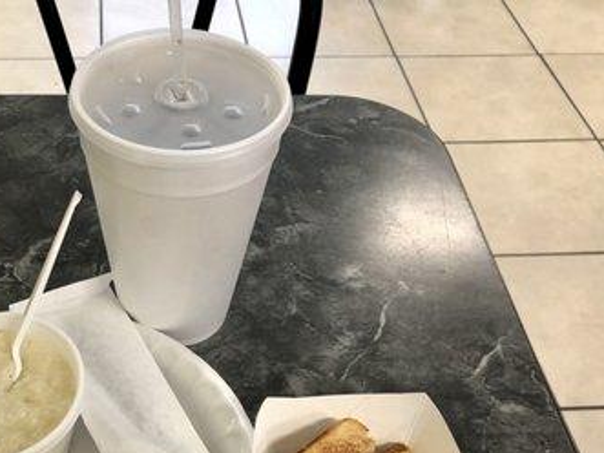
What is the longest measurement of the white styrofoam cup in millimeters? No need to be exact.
It's 164 millimeters long.

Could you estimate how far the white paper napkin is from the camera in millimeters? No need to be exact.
Estimated at 611 millimeters.

